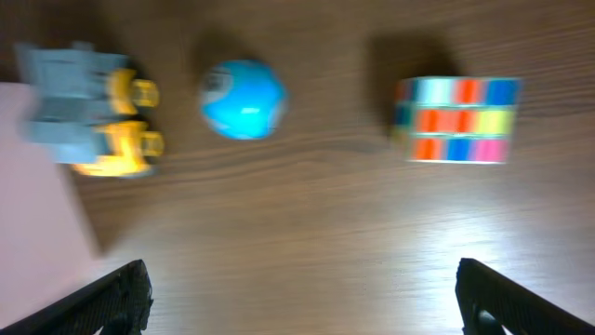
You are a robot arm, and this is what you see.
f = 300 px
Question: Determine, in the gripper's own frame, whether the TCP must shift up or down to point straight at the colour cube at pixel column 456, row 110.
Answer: Up

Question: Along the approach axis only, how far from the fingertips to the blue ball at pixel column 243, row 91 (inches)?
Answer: Approximately 5.3 inches

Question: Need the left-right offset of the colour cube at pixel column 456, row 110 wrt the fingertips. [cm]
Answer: Right 10.3 centimeters

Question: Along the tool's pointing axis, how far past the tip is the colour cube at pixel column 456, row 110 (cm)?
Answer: Approximately 12.0 centimeters

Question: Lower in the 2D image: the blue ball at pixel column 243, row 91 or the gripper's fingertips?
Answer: The gripper's fingertips

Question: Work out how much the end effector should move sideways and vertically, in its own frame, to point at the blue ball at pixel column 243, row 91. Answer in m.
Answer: Left 0.036 meters, up 0.032 meters

